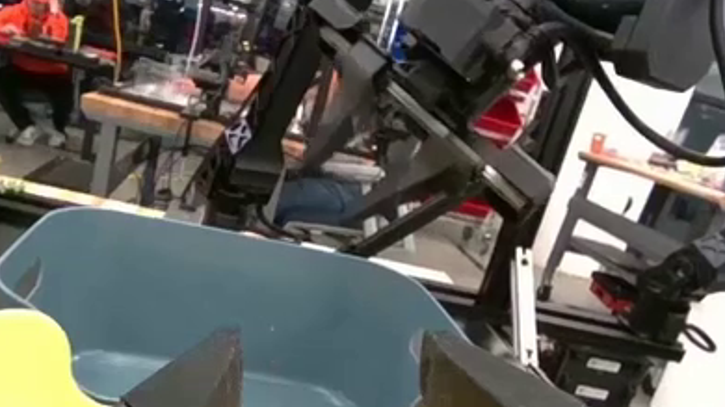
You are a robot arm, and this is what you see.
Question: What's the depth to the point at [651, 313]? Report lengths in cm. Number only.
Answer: 96.2

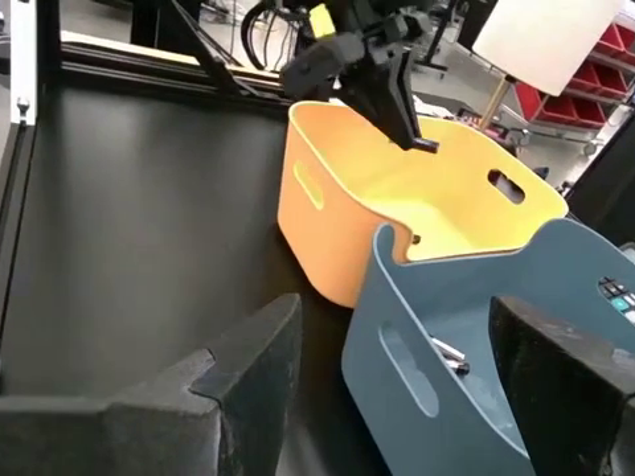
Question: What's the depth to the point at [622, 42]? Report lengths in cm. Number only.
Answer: 356.5

